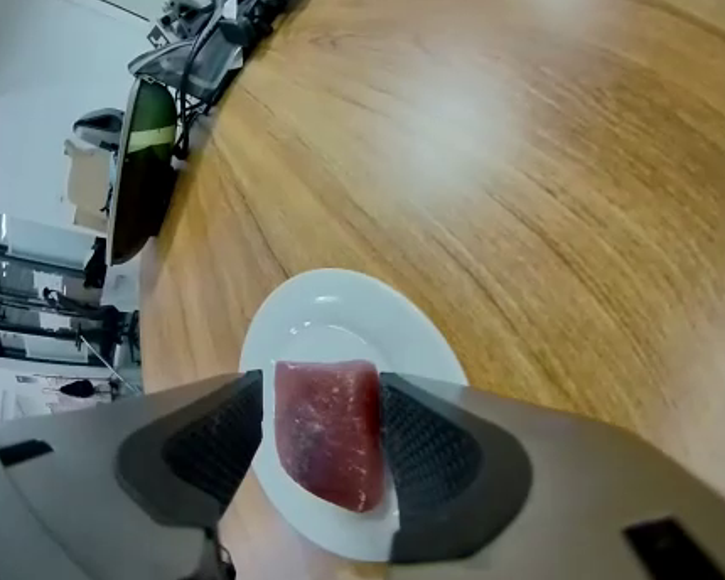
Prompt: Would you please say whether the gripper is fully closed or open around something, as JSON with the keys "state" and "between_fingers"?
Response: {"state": "partly open", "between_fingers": "reddish block"}

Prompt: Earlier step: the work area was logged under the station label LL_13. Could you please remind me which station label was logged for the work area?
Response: The station label logged for the work area was LL_13.

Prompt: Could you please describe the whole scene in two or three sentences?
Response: A gripper with dark, textured pads reaches over a wooden table, with a reddish, meat-like block between its fingers and a white plate beneath. At the upper left, there are dark items and cables near the table's edge. Beyond them, a pale wall and some cluttered equipment can be seen.

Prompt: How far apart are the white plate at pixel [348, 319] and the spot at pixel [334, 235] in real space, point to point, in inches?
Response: 2.0 inches

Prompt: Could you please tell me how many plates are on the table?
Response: There is one plate on the table.

